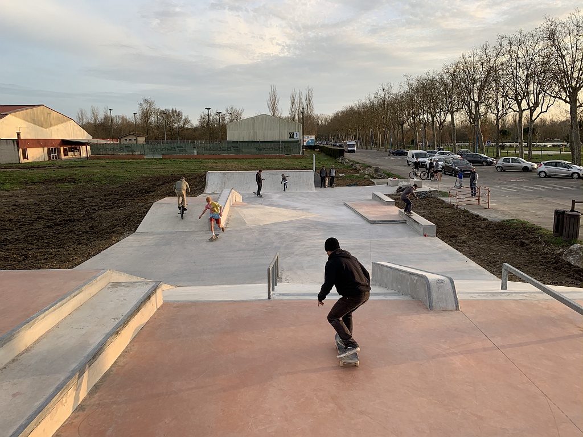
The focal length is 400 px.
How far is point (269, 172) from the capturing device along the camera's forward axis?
2620cm

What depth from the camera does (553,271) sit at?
9633mm

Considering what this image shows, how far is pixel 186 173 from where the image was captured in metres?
32.6

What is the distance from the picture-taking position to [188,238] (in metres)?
12.9

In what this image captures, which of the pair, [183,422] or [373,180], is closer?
[183,422]

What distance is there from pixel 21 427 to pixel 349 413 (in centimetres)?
250

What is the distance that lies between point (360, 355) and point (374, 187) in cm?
2176

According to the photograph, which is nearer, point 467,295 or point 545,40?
point 467,295

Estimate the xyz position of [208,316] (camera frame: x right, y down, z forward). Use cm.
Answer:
(-113, 133, 543)

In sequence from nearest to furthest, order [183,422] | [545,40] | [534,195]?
[183,422]
[534,195]
[545,40]

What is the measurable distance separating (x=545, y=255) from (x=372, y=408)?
9.44 meters

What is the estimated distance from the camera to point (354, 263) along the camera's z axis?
164 inches

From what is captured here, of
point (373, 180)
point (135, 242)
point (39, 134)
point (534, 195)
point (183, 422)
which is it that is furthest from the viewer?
point (39, 134)

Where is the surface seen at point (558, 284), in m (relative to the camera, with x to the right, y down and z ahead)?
(5.85, 1.44, 8.77)

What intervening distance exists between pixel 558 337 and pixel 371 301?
229 cm

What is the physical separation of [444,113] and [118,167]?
4853 centimetres

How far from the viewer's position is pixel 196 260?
424 inches

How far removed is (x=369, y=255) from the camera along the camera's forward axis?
10.6 meters

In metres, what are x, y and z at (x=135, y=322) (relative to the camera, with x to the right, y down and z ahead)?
(-1.91, 1.27, 4.88)

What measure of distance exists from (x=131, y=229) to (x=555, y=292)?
14.0 m

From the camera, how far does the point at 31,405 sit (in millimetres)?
3248

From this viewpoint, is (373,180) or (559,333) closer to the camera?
(559,333)

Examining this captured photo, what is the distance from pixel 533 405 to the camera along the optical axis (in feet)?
11.5
